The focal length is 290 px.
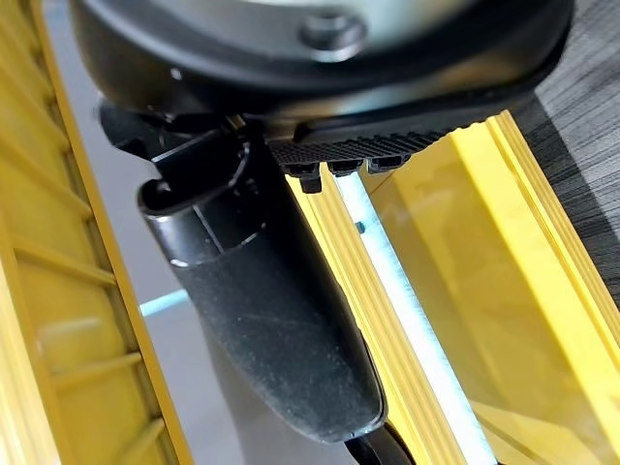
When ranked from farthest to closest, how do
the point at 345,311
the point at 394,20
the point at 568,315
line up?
the point at 568,315
the point at 345,311
the point at 394,20

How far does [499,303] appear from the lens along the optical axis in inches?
25.12

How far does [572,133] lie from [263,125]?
0.791 meters

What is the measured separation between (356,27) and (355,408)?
0.081 meters

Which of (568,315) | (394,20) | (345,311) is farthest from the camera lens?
(568,315)

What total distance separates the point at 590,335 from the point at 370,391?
64.0cm

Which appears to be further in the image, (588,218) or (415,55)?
(588,218)

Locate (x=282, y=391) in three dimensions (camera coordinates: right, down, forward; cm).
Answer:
(-0.6, 3.7, 7.2)

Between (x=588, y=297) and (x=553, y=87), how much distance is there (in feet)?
1.397

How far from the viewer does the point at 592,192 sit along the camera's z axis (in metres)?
0.591

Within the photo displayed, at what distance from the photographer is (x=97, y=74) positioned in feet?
0.171

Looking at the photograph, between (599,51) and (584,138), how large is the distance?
15.3 cm

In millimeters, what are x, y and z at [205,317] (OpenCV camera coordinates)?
(-22, 16, 63)

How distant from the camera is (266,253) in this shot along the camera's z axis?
60mm

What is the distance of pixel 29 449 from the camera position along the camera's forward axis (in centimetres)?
28.9

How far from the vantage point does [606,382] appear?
0.491m

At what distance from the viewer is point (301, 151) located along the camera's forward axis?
0.078 meters

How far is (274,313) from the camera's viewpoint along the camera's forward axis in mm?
64

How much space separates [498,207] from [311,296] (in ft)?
2.084

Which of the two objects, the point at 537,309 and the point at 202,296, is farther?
the point at 537,309

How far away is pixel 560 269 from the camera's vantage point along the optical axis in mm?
505

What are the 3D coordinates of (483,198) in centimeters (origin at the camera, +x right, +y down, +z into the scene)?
(36.0, -9.0, 59.4)

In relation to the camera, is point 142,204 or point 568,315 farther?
point 568,315
